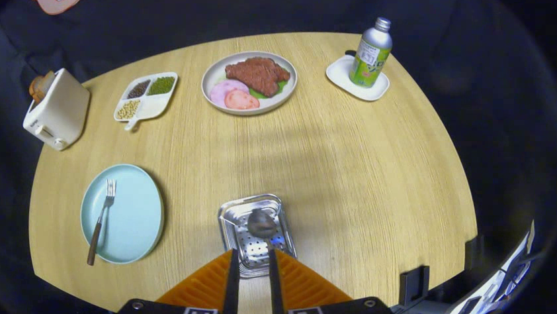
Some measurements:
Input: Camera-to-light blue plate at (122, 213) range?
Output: Around 31.2 cm
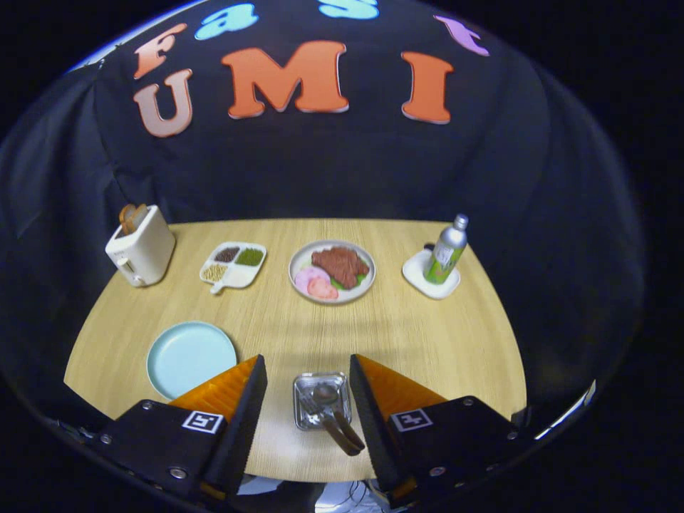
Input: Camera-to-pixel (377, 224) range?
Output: Around 75.1 cm
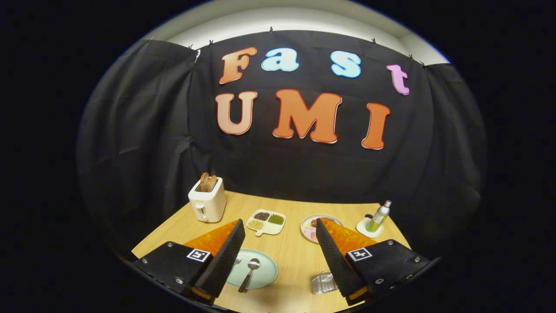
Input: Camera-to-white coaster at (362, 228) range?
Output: Around 53.3 cm
